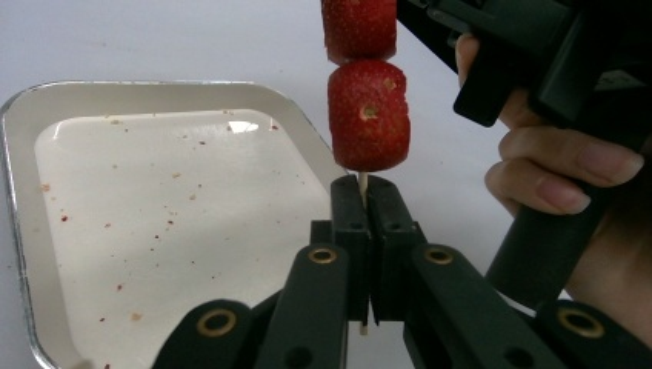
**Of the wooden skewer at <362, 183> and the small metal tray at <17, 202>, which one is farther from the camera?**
The small metal tray lies farther out.

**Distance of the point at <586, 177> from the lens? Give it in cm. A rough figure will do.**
Close to 10 cm.

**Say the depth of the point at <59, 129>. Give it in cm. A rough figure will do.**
I'd estimate 16 cm.

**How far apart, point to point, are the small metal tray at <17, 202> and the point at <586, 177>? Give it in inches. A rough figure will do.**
I'd say 8 in.

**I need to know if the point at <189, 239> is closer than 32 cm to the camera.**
yep

